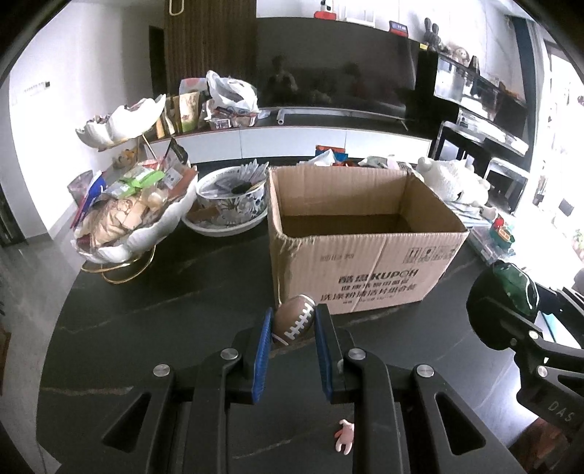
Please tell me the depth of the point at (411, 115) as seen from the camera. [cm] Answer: 134.3 cm
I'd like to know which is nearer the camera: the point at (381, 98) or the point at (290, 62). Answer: the point at (290, 62)
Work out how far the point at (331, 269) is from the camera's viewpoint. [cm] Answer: 22.1 cm
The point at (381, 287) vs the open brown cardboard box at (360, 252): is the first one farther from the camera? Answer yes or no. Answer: yes
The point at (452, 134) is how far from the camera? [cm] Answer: 140.0 cm
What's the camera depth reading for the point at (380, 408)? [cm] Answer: 4.7 cm
